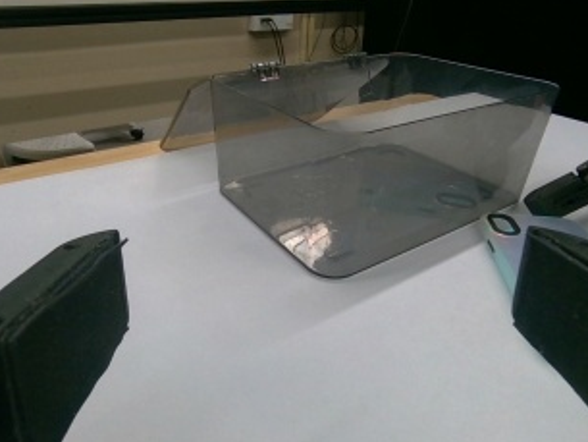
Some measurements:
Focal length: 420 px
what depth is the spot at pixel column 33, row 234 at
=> 11.7in
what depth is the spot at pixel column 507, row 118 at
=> 11.5in
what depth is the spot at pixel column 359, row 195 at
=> 9.4in
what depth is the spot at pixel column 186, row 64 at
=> 55.7in
